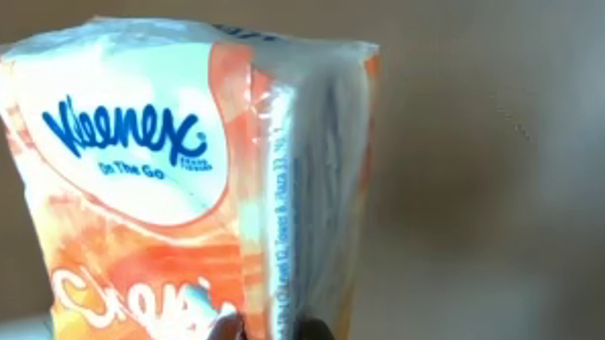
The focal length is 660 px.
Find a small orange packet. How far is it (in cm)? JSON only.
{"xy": [188, 127], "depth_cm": 8.8}
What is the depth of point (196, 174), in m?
0.090
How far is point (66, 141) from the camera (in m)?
0.101
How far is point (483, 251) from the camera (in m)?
0.210
